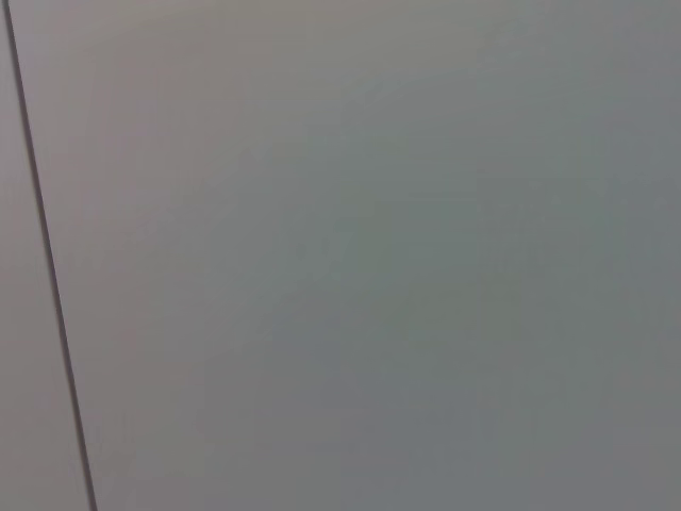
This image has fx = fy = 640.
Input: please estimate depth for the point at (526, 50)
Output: It's 35.5 cm away.
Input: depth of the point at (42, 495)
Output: 36.4 cm.
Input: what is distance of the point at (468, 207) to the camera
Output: Somewhere near 35.3 cm.
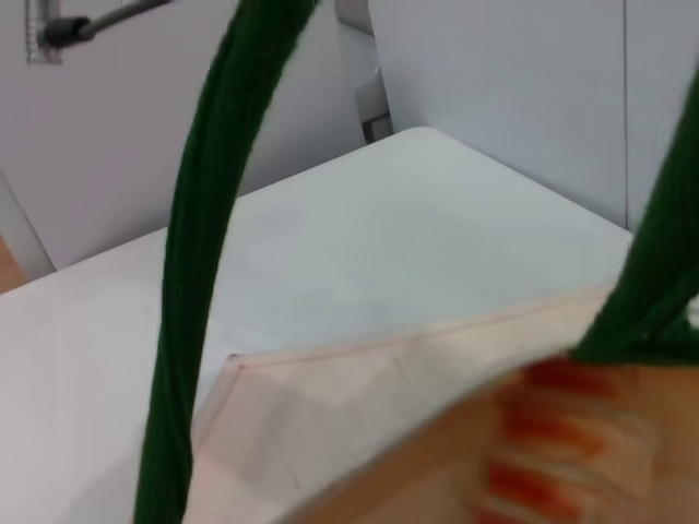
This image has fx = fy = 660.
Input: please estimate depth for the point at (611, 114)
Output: It's 50.5 cm away.
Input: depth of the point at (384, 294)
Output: 52.6 cm.
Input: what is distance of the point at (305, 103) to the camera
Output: Somewhere near 78.5 cm.
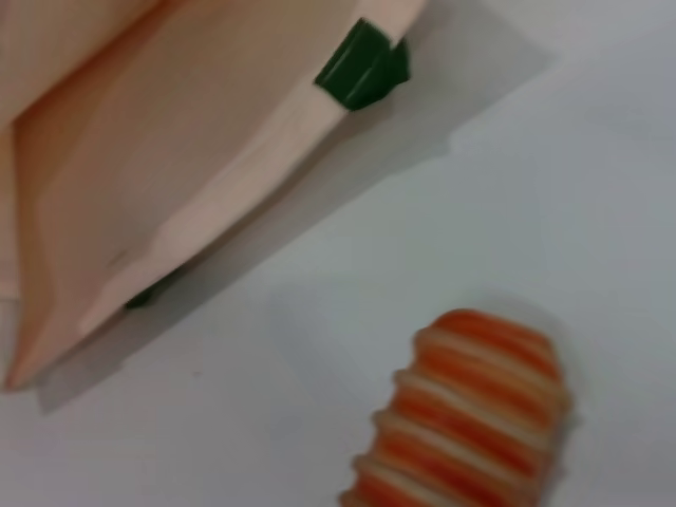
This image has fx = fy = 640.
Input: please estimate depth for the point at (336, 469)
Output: It's 29.7 cm away.
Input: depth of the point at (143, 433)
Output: 34.2 cm.
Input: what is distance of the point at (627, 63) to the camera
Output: Somewhere near 28.5 cm.
